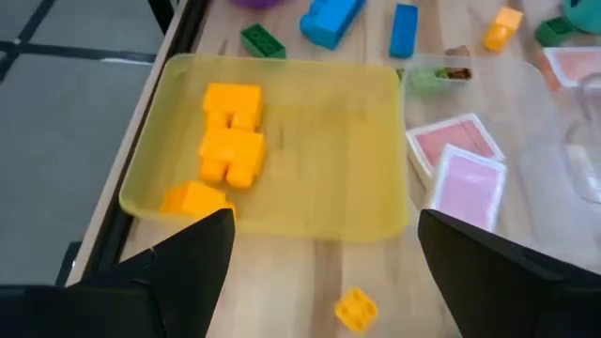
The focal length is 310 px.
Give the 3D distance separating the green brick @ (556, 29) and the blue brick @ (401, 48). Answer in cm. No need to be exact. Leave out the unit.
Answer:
23
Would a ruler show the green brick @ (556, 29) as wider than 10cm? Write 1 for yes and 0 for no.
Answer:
0
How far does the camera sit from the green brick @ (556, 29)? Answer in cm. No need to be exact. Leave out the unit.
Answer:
42
